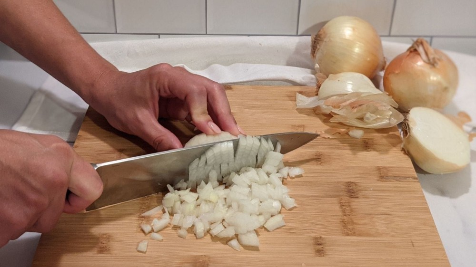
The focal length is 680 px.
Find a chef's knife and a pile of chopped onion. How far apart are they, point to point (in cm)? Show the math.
Chef's knife: at (166, 170), depth ≈ 60.3 cm
Pile of chopped onion: at (229, 194), depth ≈ 60.1 cm
Offset in the image plane ≈ 6.0 cm
Depth offset = 60.3 - 60.1 = 0.2 cm
Total distance = √(offset in the image plane² + depth offset²) = √(6.0² + 0.2²) = 6.0 cm
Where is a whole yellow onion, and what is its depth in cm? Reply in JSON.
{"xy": [421, 78], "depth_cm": 70.5}
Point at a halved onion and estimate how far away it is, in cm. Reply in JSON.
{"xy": [435, 141], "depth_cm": 65.9}
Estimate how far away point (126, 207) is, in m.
0.603
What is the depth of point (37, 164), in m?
0.509
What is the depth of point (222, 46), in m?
0.800
